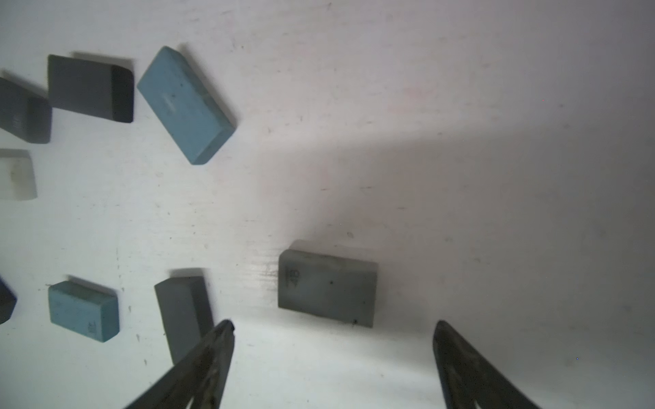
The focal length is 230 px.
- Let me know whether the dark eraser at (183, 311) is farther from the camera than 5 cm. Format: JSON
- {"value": true}
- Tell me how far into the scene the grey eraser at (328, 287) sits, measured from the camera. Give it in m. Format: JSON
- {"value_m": 0.100}
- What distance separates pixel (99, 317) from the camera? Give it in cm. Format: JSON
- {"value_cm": 13.6}
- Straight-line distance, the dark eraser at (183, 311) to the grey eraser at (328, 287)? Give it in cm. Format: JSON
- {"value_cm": 8.2}
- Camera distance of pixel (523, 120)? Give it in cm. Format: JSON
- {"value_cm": 8.3}
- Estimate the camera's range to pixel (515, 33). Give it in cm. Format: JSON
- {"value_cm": 8.0}
